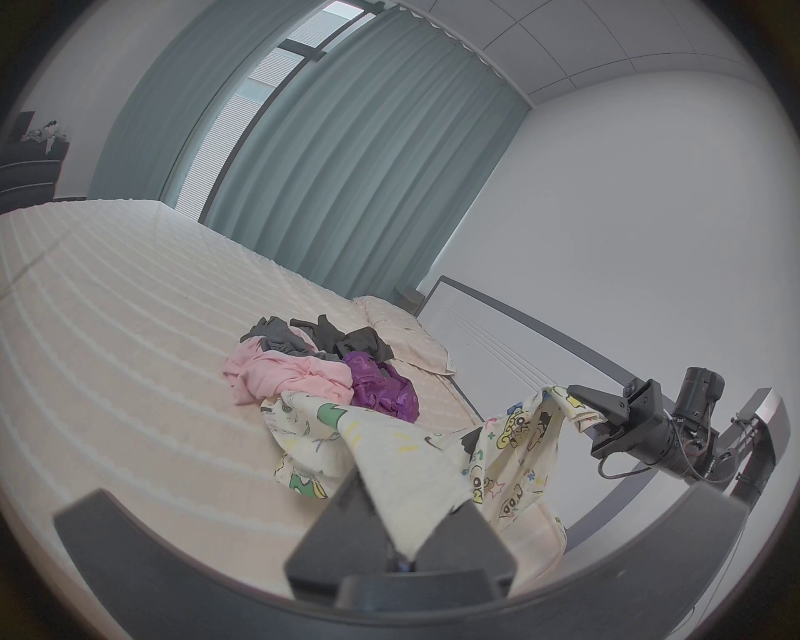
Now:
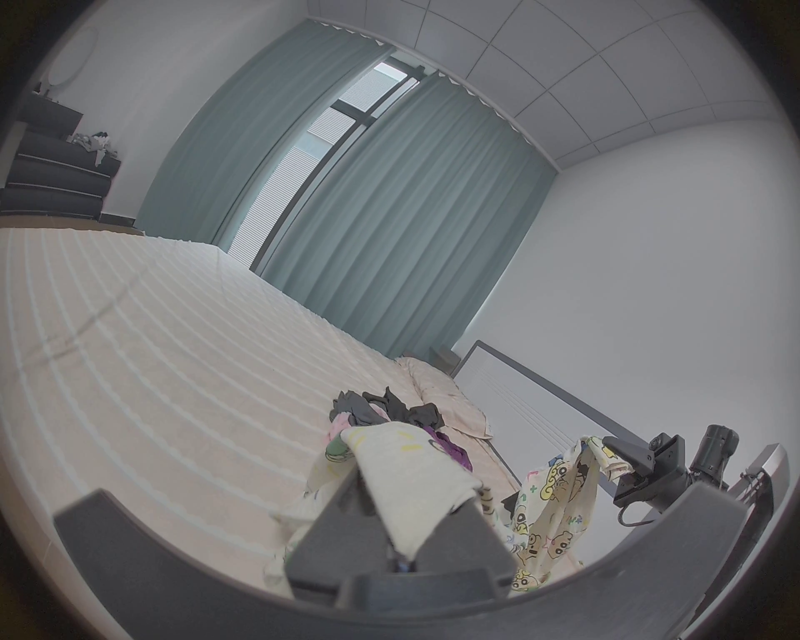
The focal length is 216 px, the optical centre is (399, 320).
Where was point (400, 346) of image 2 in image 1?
[361, 287]
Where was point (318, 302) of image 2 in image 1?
[269, 246]
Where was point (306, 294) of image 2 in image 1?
[256, 240]
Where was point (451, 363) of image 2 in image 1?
[416, 302]
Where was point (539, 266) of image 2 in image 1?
[506, 196]
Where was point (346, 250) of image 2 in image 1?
[294, 189]
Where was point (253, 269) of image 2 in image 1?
[200, 221]
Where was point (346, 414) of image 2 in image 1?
[259, 337]
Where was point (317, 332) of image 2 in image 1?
[257, 270]
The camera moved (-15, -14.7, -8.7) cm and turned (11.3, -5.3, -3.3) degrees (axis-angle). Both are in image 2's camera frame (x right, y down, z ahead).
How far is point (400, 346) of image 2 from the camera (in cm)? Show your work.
Match in image 1: (361, 287)
Lens distortion: small
With the camera's turn undone = (361, 287) rotated by (-11.3, 5.3, 3.3) degrees = (382, 328)
Disparity in x = 382 - 400 = -18 px
Pixels from centre = 382 - 399 = -17 px
Depth = (focal length * move right - pixels from centre * move ahead) / disparity = (216 * (-15) - (-17) * (-8.7)) / (-18) = (-3240 - 147.9) / (-18) = -3387.9 / (-18) = 188.2 cm
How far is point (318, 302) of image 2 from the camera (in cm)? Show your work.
Match in image 1: (269, 246)
Lens distortion: too large to triangulate
Estimated depth: about 162.7 cm
